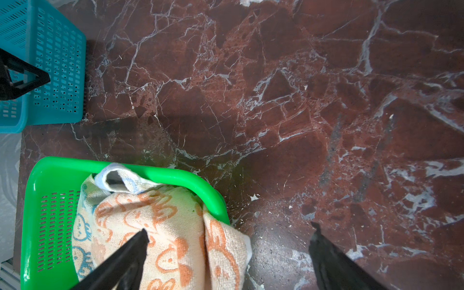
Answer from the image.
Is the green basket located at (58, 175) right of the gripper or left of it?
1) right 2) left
2
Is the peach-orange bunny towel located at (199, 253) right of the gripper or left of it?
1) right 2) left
2
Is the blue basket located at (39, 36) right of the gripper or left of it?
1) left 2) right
1
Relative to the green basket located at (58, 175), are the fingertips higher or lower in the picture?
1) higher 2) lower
2
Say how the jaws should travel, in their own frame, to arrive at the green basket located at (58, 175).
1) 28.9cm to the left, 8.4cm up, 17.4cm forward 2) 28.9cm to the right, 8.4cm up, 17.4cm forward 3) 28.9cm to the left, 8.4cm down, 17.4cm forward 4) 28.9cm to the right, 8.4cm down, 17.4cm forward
3
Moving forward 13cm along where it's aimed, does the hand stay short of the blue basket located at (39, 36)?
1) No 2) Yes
2
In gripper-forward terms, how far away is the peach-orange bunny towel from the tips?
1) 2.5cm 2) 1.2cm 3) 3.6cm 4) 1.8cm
3
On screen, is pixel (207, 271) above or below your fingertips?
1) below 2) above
1
